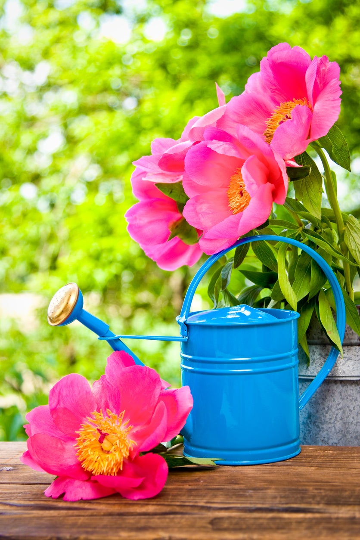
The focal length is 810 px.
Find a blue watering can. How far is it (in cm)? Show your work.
Pixel: (231, 369)
Endpoints: (69, 284), (302, 408)
Apparent size = √((302 − 69)² + (408 − 284)²) = 264 px
Actual size ≈ 22.0 cm
Distance = focal length × actual size / apparent size = 810 × 22.0 / 264 = 67.5 cm
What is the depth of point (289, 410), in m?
0.69
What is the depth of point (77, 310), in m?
0.67
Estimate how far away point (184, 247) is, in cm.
75.5
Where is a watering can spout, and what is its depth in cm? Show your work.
Pixel: (76, 311)
Endpoints: (51, 301), (185, 340)
Apparent size = √((185 − 51)² + (340 − 301)²) = 140 px
Actual size ≈ 11.6 cm
Distance = focal length × actual size / apparent size = 810 × 11.6 / 140 = 67.1 cm
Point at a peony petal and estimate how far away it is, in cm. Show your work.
Pixel: (326, 99)
Endpoints: (318, 138), (327, 59)
Apparent size = √((327 − 318)² + (138 − 59)²) = 80 px
Actual size ≈ 6.3 cm
Distance = focal length × actual size / apparent size = 810 × 6.3 / 80 = 63.8 cm
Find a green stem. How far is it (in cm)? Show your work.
Pixel: (336, 215)
Endpoints: (321, 148), (353, 300)
Apparent size = √((353 − 321)² + (300 − 148)²) = 155 px
Actual size ≈ 13.7 cm
Distance = focal length × actual size / apparent size = 810 × 13.7 / 155 = 71.6 cm
